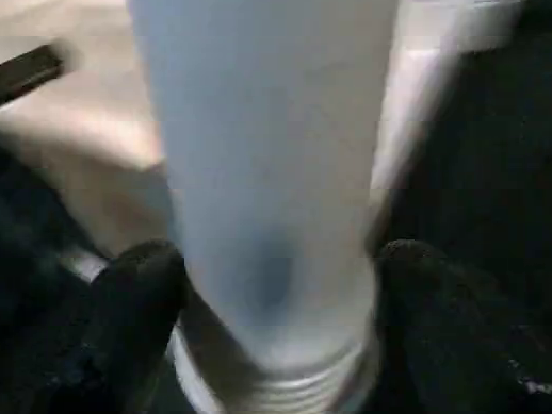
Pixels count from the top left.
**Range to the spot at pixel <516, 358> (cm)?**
6.2 cm

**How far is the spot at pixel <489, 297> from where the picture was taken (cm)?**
7.3 cm

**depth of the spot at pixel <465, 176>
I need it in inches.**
10.4 in

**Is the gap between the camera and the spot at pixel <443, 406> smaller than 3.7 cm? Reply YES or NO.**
NO

